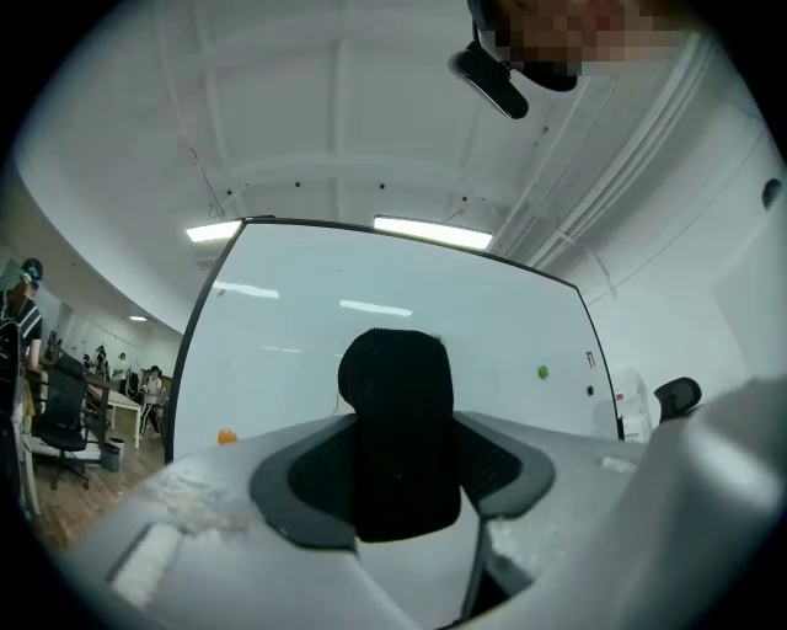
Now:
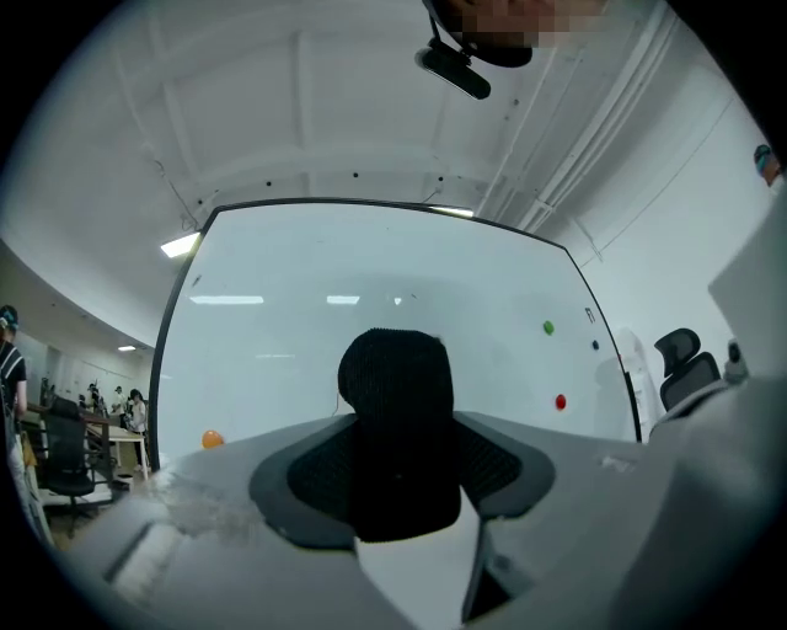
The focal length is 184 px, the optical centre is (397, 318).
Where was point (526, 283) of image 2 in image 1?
[529, 325]
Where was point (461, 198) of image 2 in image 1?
[483, 221]
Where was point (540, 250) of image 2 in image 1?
[549, 289]
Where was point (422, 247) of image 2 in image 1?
[433, 283]
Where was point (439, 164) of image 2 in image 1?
[465, 184]
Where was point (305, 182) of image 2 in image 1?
[333, 188]
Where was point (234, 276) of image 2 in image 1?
[259, 291]
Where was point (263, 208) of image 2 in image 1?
[291, 226]
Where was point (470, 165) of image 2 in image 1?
[495, 188]
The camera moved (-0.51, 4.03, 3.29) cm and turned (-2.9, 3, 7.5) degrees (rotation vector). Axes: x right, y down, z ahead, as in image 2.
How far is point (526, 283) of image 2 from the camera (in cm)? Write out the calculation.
Same point in image 1: (529, 325)
Lens distortion: too large to triangulate
Estimated depth ≈ 40.6 cm
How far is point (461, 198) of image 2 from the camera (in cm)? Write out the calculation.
Same point in image 1: (483, 221)
Lens distortion: too large to triangulate
Estimated depth ≈ 241.7 cm
